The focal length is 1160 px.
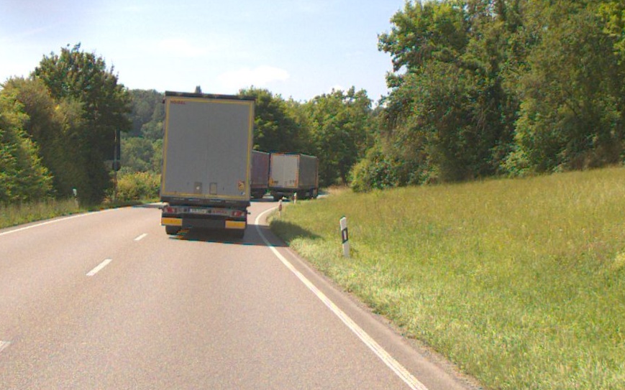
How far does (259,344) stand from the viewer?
11427 mm

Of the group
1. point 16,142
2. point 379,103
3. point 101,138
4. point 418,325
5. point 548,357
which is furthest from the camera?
point 379,103

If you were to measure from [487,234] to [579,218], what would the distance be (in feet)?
7.06

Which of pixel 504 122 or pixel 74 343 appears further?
pixel 504 122

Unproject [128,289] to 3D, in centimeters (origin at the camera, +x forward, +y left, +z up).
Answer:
(1676, 267, -131)

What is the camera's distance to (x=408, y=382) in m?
9.41

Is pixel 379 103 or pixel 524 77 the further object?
pixel 379 103

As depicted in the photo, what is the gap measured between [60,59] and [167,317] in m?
54.7

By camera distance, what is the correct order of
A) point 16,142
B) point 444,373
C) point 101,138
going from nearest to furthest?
point 444,373, point 16,142, point 101,138

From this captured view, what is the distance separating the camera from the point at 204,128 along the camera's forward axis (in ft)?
104

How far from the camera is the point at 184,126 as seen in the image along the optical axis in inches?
1252

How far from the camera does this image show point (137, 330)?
12213mm

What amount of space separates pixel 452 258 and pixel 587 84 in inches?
1399

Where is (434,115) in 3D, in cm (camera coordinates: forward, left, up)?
(8053, -836, 522)

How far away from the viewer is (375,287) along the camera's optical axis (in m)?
16.8

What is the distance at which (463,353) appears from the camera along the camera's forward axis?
1044 cm

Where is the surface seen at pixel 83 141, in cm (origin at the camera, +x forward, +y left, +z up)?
(6463, 1291, 290)

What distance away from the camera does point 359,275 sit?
1854 centimetres

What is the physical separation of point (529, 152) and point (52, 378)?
5527 cm

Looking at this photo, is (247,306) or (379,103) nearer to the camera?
(247,306)

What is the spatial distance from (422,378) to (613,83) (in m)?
45.6

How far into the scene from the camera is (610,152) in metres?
58.6

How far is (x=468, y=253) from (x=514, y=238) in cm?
123
